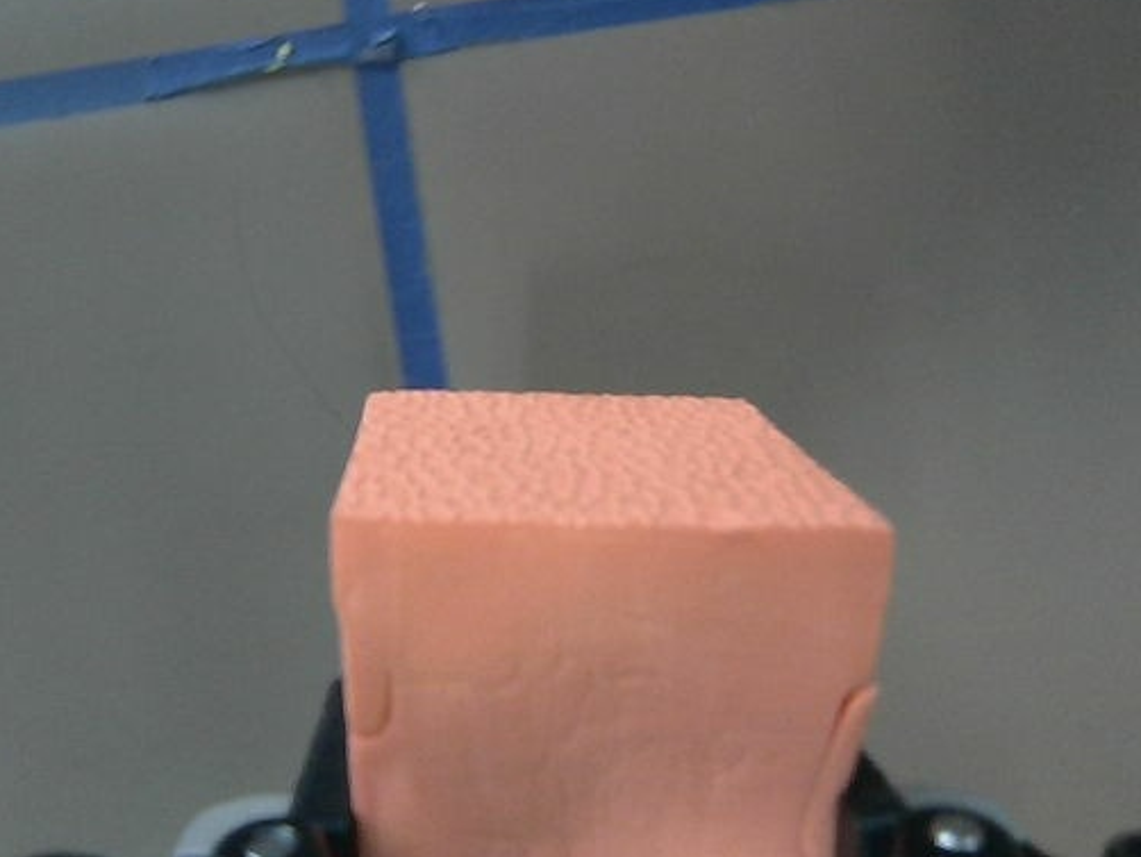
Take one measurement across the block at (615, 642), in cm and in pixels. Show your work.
True span ≈ 6.0 cm
Opposite edges: (342, 642), (878, 642)
Span in pixels = 878 − 342 = 536 px
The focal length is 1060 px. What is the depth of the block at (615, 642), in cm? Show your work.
Distance from the camera = focal length × true span ÷ span in pixels = 1060 × 6.0 ÷ 536 = 11.9 cm
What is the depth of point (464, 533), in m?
0.114
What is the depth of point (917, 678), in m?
0.232
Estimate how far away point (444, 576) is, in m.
0.114
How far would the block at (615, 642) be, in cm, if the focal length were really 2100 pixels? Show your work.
Distance from the camera = focal length × true span ÷ span in pixels = 2100 × 6.0 ÷ 536 = 23.5 cm
